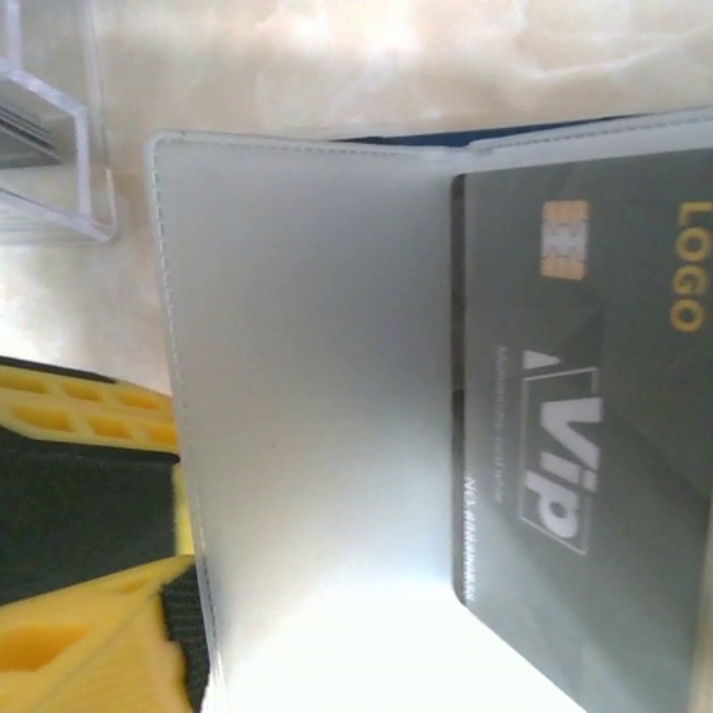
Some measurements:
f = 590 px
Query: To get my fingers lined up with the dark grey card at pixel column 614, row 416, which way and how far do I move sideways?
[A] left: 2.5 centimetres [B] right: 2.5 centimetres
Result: [B] right: 2.5 centimetres
